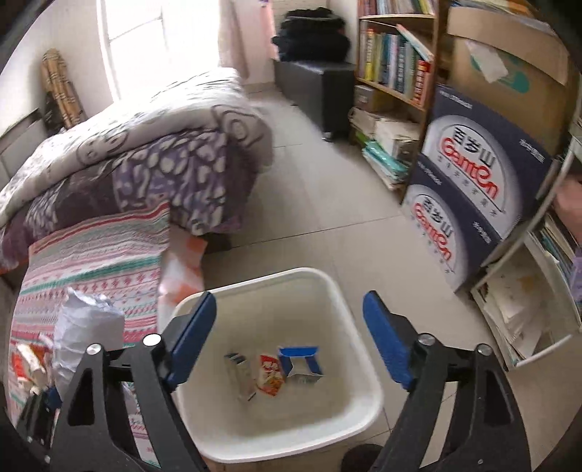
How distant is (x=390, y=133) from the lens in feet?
2.17

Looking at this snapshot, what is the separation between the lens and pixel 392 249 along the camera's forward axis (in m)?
0.64

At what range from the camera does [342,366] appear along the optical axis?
290mm

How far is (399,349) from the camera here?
0.07 metres

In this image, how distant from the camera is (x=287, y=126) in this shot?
1.25 metres

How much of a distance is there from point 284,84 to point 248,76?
600mm

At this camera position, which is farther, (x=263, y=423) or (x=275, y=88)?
(x=275, y=88)

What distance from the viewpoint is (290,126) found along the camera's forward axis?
125.1 cm

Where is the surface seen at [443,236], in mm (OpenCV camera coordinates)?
(437, -2, 541)

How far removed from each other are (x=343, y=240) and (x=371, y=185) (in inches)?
12.40

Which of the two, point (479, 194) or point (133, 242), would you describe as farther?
point (479, 194)

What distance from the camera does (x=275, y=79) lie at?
1877mm

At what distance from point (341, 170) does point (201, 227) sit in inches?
26.55

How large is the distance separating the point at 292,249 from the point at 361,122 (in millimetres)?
664

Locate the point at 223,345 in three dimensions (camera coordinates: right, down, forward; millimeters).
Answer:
(-128, 203, 372)

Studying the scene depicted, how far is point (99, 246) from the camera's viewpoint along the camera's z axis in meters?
0.34

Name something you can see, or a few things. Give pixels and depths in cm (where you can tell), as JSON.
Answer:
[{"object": "blue box", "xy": [298, 365]}, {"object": "bookshelf", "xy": [395, 65], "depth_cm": 58.2}, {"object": "white bin", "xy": [330, 326], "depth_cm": 30.8}, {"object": "red-and-orange snack wrapper", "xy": [269, 375], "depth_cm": 38.5}]

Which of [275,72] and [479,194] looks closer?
[479,194]
